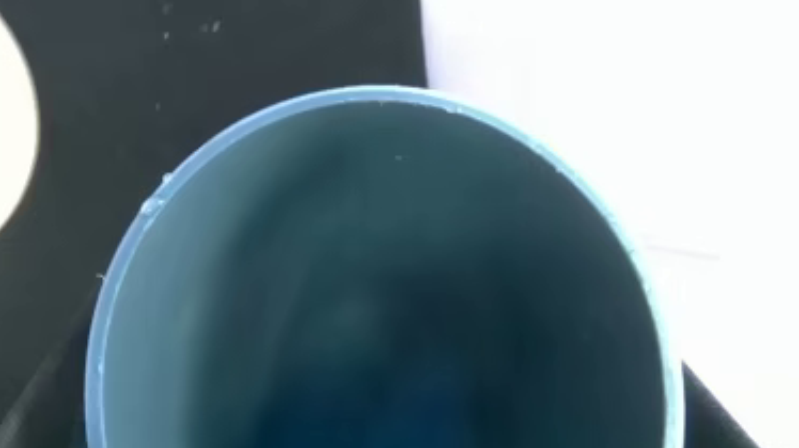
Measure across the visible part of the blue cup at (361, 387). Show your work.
True size ≈ 6.5 cm
Edges: (86, 387), (680, 387)
Apparent size = 680 − 86 = 594 px
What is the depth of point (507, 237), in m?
0.098
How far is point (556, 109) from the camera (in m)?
0.484
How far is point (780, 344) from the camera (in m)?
0.484
